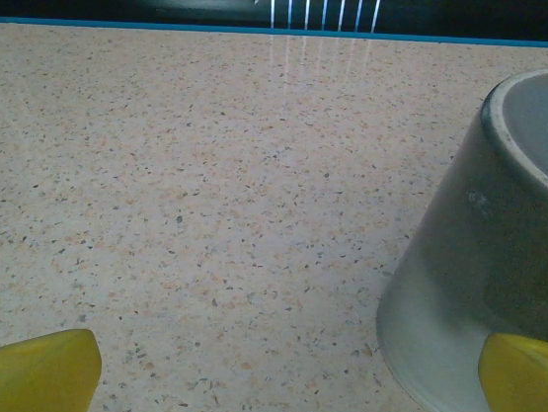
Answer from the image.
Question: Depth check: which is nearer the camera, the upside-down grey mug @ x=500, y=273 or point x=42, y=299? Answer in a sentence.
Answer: Checking the upside-down grey mug @ x=500, y=273 against point x=42, y=299, the one with less depth is the upside-down grey mug @ x=500, y=273.

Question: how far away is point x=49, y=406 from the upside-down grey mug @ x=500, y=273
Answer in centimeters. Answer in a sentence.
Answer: A string stretched from the upside-down grey mug @ x=500, y=273 to point x=49, y=406 would measure 10.7 centimeters.

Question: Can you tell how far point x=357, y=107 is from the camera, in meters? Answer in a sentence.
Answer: In camera coordinates, point x=357, y=107 has a depth of 0.301 meters.

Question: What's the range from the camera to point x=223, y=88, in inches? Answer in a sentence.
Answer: Point x=223, y=88 has a depth from the camera of 12.4 inches.

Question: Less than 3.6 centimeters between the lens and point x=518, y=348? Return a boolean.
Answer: false

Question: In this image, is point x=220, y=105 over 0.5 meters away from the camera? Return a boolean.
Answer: false

